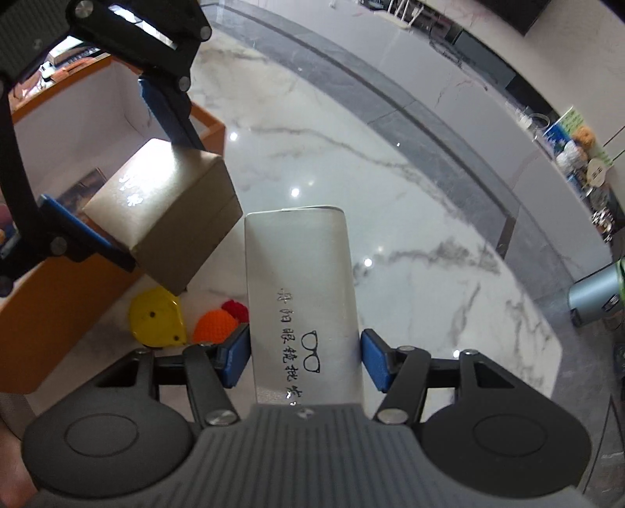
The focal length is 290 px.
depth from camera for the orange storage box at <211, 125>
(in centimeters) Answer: approximately 19.7 centimeters
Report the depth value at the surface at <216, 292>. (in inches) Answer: approximately 10.4 inches
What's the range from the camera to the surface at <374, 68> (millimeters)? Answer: approximately 1382 millimeters
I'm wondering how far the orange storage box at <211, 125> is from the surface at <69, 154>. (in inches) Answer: approximately 9.7 inches
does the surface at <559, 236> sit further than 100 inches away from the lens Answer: no
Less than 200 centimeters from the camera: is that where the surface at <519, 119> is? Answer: yes
